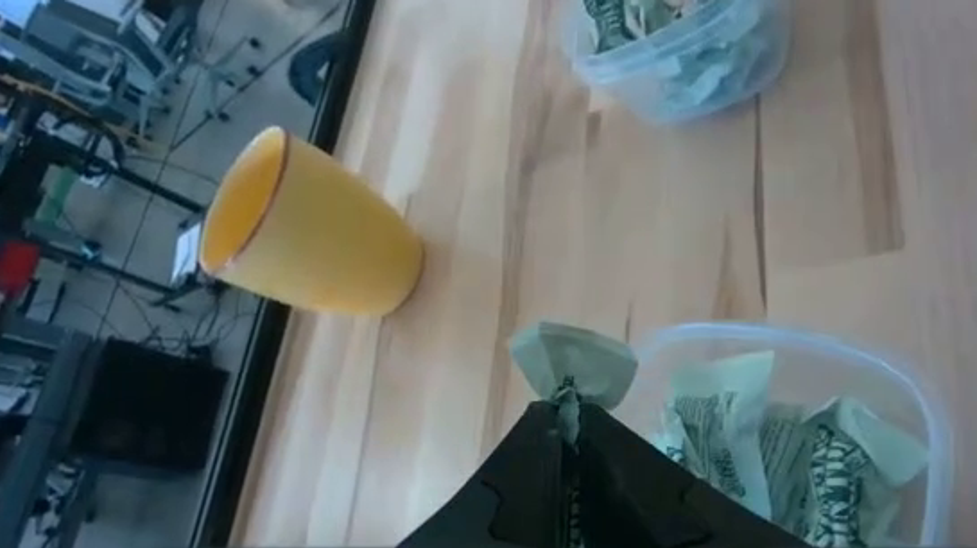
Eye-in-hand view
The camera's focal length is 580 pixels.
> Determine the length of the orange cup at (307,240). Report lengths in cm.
12.4 centimetres
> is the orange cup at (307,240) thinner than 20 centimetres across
yes
